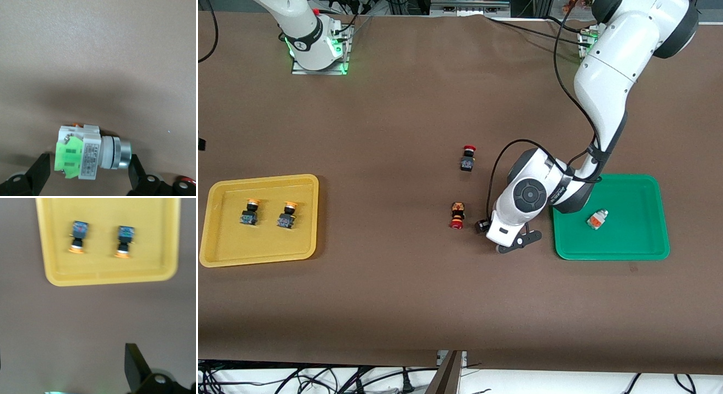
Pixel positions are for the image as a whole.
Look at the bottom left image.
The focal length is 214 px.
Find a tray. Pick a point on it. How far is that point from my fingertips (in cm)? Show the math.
Where the fingertips would meet: at (64, 347), depth: about 16.4 cm
Tray: at (165, 269), depth: about 54.6 cm
Forward = object depth - fingertip depth = 54.6 - 16.4 = 38.2 cm
Right of the fingertips: about 23.4 cm
Down from the fingertips: about -6.1 cm
Distance = sqrt(forward^2 + right^2 + down^2) = sqrt(38.2^2 + 23.4^2 + (-6.1)^2) = 45.2 cm
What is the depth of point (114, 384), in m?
0.669
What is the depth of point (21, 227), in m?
0.556
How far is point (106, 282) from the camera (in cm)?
55.9
